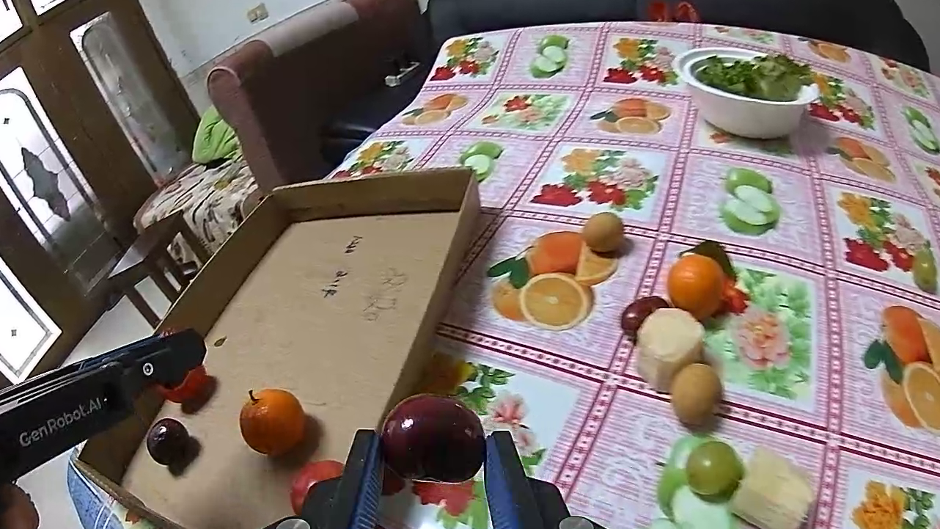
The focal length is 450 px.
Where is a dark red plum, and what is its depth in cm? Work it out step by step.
Position in the image: (432, 436)
Edge pixels: (428, 481), (437, 395)
Size in pixels = sqrt((437 - 428)^2 + (481 - 395)^2) = 86 px
True size ≈ 2.4 cm
Distance from the camera = focal length * true size / size in pixels = 450 * 2.4 / 86 = 12.6 cm
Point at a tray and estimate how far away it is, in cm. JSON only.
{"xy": [455, 233], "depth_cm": 27.6}
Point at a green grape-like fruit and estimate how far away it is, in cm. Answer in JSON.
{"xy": [714, 469], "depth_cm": 15.0}
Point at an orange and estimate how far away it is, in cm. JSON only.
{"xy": [273, 419], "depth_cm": 21.6}
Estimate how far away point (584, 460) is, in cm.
19.0
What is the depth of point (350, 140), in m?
1.368
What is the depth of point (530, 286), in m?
0.277
